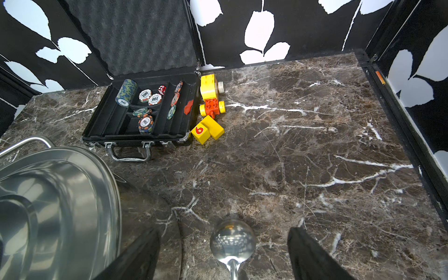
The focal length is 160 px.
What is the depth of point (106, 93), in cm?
46.1
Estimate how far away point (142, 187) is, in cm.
34.0
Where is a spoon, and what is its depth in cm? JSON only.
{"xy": [232, 239], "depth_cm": 24.4}
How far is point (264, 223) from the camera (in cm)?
26.8
